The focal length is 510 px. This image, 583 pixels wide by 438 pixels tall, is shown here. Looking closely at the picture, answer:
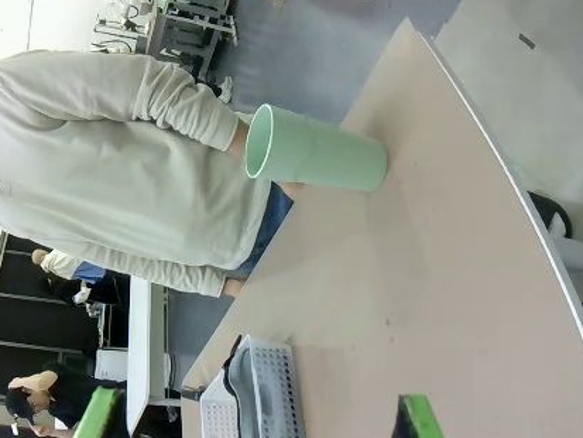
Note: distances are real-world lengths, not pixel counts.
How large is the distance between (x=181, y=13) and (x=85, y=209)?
188.35 inches

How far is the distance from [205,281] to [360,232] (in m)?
0.525

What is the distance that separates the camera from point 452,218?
0.499 m

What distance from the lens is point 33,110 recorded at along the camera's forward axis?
0.798 metres

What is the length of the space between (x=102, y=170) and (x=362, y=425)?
0.615m

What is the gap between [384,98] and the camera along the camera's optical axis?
2.107 feet

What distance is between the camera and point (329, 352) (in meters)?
0.677

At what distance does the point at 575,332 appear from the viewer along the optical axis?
347 mm

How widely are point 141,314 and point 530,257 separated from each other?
88.33 inches

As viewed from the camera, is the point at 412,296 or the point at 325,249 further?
the point at 325,249

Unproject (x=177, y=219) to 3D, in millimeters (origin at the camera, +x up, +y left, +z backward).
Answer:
(-1, 214, -939)

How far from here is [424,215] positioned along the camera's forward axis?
0.542 m

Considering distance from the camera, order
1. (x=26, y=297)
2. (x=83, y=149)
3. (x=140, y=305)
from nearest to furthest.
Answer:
1. (x=83, y=149)
2. (x=140, y=305)
3. (x=26, y=297)

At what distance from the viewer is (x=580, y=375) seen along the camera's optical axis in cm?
33.2

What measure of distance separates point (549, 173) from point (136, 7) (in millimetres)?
4941

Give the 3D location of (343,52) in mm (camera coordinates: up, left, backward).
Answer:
(918, -303, -2730)

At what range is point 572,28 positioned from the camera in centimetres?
132.7

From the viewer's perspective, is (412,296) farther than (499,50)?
No

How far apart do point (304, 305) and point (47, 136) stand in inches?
20.67

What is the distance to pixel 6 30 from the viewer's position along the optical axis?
460.4 centimetres

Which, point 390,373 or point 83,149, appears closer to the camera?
point 390,373

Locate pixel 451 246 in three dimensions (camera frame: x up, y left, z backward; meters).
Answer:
(-0.026, -0.160, -0.495)

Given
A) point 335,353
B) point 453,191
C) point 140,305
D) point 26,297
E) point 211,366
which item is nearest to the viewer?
point 453,191
